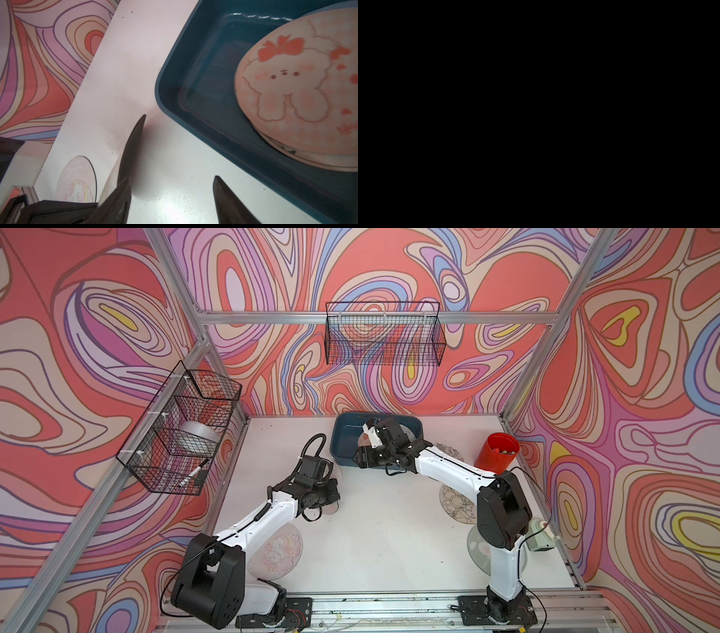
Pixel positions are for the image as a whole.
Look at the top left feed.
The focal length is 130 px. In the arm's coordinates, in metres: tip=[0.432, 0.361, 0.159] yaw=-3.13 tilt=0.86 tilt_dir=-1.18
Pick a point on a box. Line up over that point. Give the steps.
Box: pixel (193, 87)
Going straight down, the gripper lands at: (206, 168)
Error right in the picture ≈ -0.013 m
Error up in the picture ≈ 0.144 m
Picture right, in the arm's axes = (cos(yaw), sin(yaw)) = (cos(-3.13), sin(-3.13)) = (-1.000, -0.012)
Picture up, in the arm's axes = (-sin(yaw), cos(yaw)) = (0.012, -1.000)
Move = error right * picture right + error up * picture up = -0.013 * (-1.000, -0.012) + 0.144 * (0.012, -1.000) = (0.015, -0.144) m
Target = tip + move = (0.432, 0.361) + (0.015, -0.144) = (0.447, 0.217) m
Distance to move = sqrt(0.015^2 + (-0.144)^2) = 0.145 m
Lined up before moving (within 0.02 m)? 0.145 >= 0.02, so no
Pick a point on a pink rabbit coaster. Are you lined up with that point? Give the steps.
Pink rabbit coaster: pixel (290, 92)
Going straight down, the gripper lands at: (206, 168)
Error right in the picture ≈ 0.123 m
Error up in the picture ≈ 0.094 m
Picture right, in the arm's axes = (cos(yaw), sin(yaw)) = (cos(-3.13), sin(-3.13)) = (-1.000, -0.012)
Picture up, in the arm's axes = (-sin(yaw), cos(yaw)) = (0.012, -1.000)
Move = error right * picture right + error up * picture up = 0.123 * (-1.000, -0.012) + 0.094 * (0.012, -1.000) = (-0.122, -0.095) m
Target = tip + move = (0.432, 0.361) + (-0.122, -0.095) = (0.310, 0.266) m
Distance to move = sqrt((-0.122)^2 + (-0.095)^2) = 0.155 m
Lined up (within 0.02 m)? 0.155 >= 0.02, so no
